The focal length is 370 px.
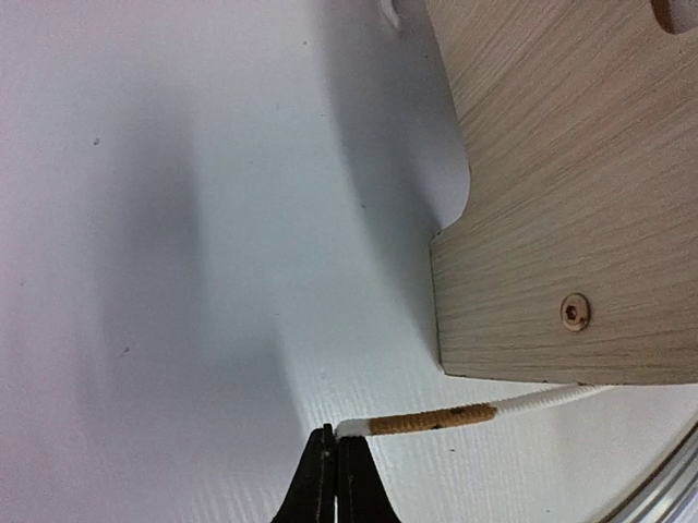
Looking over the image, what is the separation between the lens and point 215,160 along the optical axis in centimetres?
18.7

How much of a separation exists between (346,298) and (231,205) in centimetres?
7.5

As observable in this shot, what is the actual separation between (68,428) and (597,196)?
0.235 metres

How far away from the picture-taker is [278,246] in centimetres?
18.3

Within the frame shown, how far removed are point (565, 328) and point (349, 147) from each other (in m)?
0.152

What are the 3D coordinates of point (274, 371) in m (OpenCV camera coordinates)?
(-0.030, 0.054, 0.168)

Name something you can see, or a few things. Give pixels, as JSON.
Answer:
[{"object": "tan band", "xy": [437, 417]}]

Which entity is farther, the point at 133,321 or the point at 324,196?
the point at 324,196

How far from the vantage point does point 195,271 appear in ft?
0.563

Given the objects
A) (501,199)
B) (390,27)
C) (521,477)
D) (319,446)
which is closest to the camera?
(319,446)

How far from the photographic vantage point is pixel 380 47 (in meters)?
0.231

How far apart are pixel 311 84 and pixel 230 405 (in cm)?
18.6

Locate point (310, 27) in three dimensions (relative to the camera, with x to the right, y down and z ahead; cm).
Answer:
(-2.0, -15.8, 22.4)

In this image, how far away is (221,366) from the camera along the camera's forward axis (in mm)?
164

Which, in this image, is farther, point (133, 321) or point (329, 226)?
point (329, 226)

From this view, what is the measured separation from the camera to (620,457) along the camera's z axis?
19.5 cm

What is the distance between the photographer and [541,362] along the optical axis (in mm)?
104

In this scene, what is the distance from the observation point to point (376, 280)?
0.189 metres
